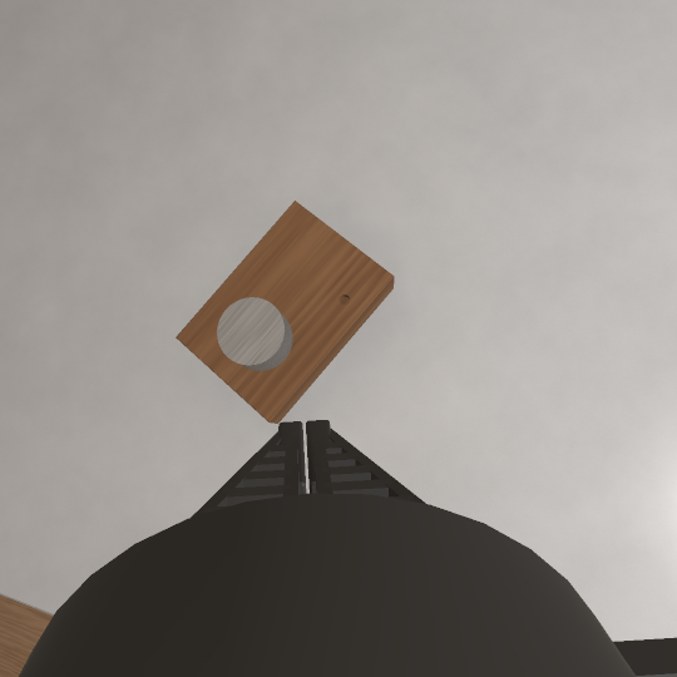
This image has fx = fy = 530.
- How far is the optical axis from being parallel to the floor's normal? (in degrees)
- 12°
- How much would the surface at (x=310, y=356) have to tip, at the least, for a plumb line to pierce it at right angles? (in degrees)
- 0°
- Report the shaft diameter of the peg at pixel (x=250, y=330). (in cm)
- 4.0 cm
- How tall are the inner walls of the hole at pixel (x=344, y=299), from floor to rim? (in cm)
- 0.5 cm
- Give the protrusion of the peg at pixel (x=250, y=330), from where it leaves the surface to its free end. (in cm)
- 2.7 cm
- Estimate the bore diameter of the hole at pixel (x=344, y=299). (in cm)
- 0.7 cm
